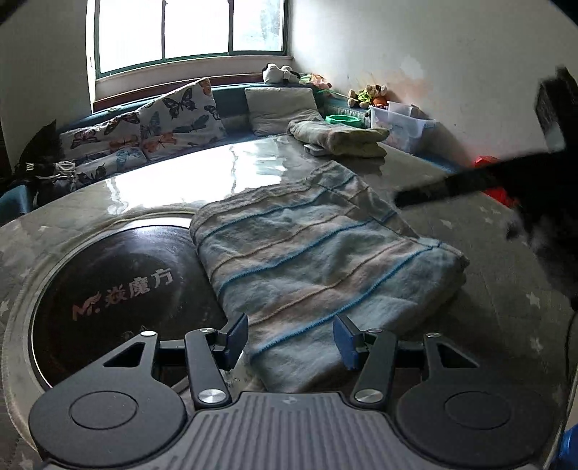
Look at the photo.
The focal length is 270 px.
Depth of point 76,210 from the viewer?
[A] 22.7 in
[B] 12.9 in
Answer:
[B]
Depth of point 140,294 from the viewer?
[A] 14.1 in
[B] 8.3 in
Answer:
[B]
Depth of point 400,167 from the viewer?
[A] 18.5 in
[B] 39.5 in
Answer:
[A]
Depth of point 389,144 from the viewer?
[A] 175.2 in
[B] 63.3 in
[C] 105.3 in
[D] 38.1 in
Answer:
[B]
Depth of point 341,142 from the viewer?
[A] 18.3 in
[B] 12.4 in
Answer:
[A]
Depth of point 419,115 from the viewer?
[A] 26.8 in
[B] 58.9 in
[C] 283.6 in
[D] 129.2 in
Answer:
[B]
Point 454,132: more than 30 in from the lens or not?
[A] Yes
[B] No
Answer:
[A]
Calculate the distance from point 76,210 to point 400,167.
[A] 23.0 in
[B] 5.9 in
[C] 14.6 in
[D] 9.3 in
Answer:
[A]
